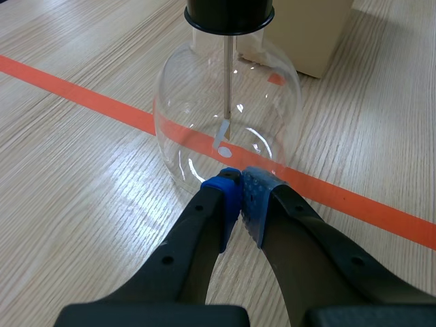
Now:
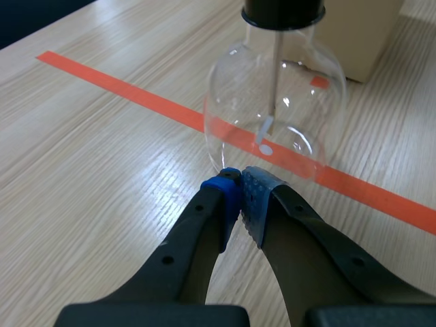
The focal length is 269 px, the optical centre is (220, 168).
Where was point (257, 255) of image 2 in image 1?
[219, 267]
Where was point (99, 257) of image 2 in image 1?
[47, 285]
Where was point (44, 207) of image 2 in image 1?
out of view
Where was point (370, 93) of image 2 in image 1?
[326, 89]
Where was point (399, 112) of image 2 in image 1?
[354, 107]
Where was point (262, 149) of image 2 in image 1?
[221, 152]
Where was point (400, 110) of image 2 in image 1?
[355, 106]
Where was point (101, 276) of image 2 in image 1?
[49, 307]
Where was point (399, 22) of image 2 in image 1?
[351, 16]
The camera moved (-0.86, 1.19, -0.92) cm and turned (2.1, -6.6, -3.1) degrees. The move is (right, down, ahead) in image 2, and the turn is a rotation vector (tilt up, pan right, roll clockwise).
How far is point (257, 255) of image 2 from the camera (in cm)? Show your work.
In image 1: (219, 267)
Lens distortion: small
Without the rotation = (219, 267) rotated by (-2.1, 6.6, 3.1) degrees = (245, 280)
Parallax in y = 280 - 255 = 25 px
Pixels from centre = 280 - 168 = 112 px
Depth = (focal length * move down - pixels from centre * move ahead) / parallax = (269 * 1.19 - 112 * (-0.92)) / 25 = (320.11 - (-103.04)) / 25 = 423.15 / 25 = 16.9 cm
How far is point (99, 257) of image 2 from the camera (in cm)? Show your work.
In image 1: (47, 285)
Lens distortion: small
Without the rotation = (47, 285) rotated by (-2.1, 6.6, 3.1) degrees = (80, 281)
Parallax in y = 281 - 257 = 24 px
Pixels from centre = 281 - 168 = 113 px
Depth = (focal length * move down - pixels from centre * move ahead) / parallax = (269 * 1.19 - 113 * (-0.92)) / 24 = (320.11 - (-103.96)) / 24 = 424.07 / 24 = 17.7 cm
